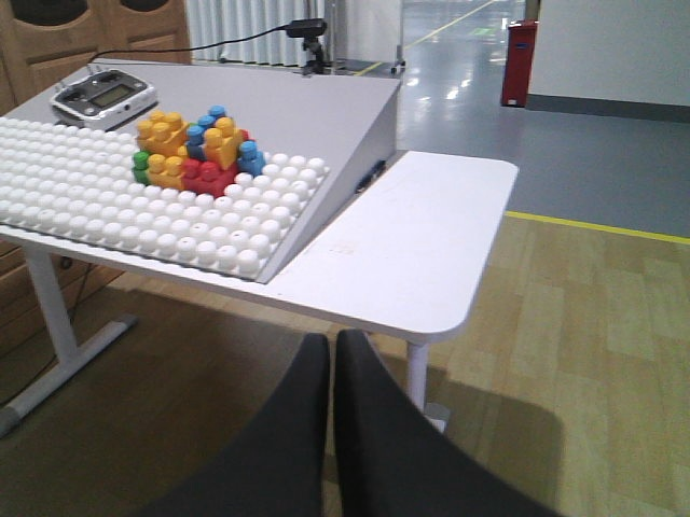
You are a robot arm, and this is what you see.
### How far is the spot at (x=557, y=168) from me, looking through this camera in m? Tell me briefly.
The camera is 2.77 m from the spot at (x=557, y=168).

### How far is the spot at (x=441, y=453) from me, looking through this camera in m? Tell me briefly.
The camera is 0.07 m from the spot at (x=441, y=453).

### How far is the spot at (x=212, y=353) from me, looking through this camera in m? Tell me briefly.
The camera is 1.51 m from the spot at (x=212, y=353).

### How far is the spot at (x=530, y=253) from me, looking through this camera in m? Tell me briefly.
The camera is 1.98 m from the spot at (x=530, y=253).

### How far is the spot at (x=137, y=69) from me, looking through this camera in m? Tell me briefly.
The camera is 1.21 m from the spot at (x=137, y=69).

### How far is the spot at (x=294, y=378) from me, looking through this camera in m? Tell me briefly.
The camera is 0.09 m from the spot at (x=294, y=378).

### distance from the spot at (x=394, y=425) to the spot at (x=294, y=378) in m? Tell me briefly.
0.02 m or so.

### Compute the depth of the spot at (x=394, y=425) in camera coordinates. [m] Tell me briefly.
The spot at (x=394, y=425) sits about 0.08 m away.

